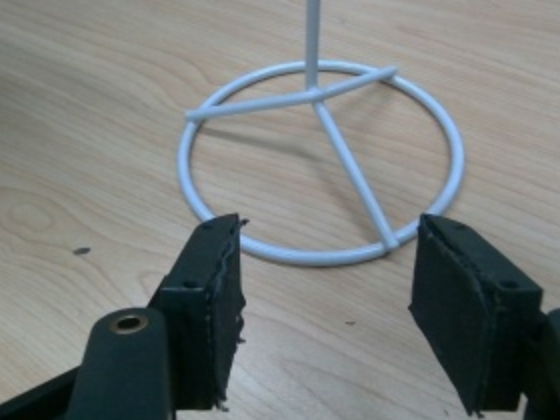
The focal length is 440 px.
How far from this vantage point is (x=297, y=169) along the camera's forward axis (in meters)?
0.21

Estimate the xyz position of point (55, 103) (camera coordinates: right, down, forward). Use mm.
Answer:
(-127, -61, 250)

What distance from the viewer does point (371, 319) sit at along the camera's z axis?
157 millimetres

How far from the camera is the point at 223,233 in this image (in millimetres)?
94

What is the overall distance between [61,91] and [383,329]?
22.3 centimetres

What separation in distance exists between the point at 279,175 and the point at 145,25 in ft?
0.56

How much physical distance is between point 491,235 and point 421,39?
0.15m

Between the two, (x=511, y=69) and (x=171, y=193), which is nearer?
(x=171, y=193)

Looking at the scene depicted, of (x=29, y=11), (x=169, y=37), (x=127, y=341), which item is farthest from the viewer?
(x=29, y=11)

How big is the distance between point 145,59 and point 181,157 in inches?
3.88

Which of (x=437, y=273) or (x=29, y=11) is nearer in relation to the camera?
(x=437, y=273)

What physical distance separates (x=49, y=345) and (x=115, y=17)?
238 millimetres

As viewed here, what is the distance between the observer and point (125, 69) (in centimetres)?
26.7

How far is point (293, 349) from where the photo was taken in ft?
0.50

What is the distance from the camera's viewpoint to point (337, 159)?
8.21 inches

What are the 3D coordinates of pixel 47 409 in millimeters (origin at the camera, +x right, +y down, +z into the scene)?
(-34, 29, 63)

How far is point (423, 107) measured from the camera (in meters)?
0.23

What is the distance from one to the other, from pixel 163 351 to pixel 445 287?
0.05m

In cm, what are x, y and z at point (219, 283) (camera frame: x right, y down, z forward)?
(-1.1, 1.3, 7.6)

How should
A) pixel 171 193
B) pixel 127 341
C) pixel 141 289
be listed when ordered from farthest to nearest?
pixel 171 193, pixel 141 289, pixel 127 341

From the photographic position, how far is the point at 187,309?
0.235 ft

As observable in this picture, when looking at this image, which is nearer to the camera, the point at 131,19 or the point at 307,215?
the point at 307,215

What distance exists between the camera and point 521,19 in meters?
0.28
